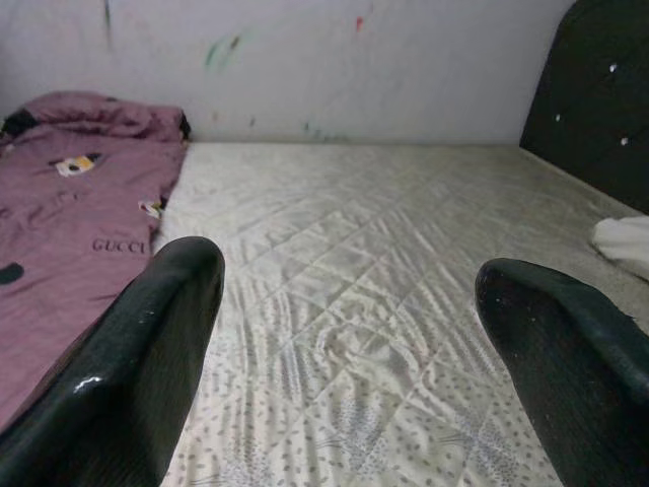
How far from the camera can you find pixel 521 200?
1164 mm

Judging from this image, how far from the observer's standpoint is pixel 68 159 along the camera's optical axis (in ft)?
3.385

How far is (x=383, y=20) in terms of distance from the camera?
1.277m

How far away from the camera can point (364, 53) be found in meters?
1.315

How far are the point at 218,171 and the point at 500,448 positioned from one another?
930mm

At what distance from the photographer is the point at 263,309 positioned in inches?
26.63

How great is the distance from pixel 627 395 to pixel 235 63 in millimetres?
1360

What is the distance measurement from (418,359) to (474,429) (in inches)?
4.84

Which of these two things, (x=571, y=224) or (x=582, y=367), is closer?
(x=582, y=367)

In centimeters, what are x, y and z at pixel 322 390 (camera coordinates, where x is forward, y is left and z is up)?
(55.2, 0.4, -19.7)

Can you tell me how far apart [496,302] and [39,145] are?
1309mm

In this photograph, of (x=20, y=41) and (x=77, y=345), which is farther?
(x=20, y=41)

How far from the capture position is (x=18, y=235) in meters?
0.768

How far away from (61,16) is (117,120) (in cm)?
28.7

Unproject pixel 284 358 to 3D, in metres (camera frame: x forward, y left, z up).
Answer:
(0.592, 0.060, -0.166)

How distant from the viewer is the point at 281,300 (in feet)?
2.295

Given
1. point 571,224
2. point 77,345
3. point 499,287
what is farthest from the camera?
point 571,224

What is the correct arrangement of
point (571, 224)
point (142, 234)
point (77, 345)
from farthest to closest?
point (571, 224)
point (142, 234)
point (77, 345)

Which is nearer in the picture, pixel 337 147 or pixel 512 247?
pixel 512 247

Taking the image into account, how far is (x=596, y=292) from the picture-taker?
0.073 meters

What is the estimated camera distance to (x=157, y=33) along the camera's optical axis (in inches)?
45.95

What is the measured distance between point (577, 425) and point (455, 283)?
74.6 centimetres

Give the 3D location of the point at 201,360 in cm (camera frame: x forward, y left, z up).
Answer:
(9.3, 2.8, -2.6)
